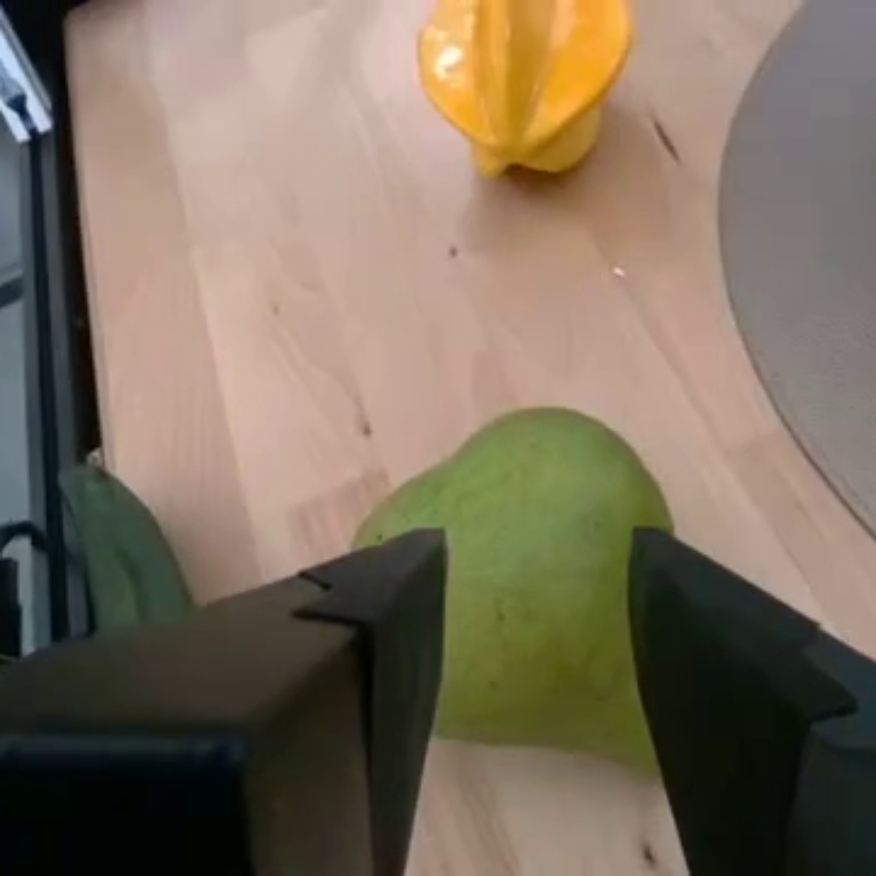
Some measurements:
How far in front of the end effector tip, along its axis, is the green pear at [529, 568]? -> About 3.6 centimetres
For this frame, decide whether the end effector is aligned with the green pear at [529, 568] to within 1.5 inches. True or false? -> True
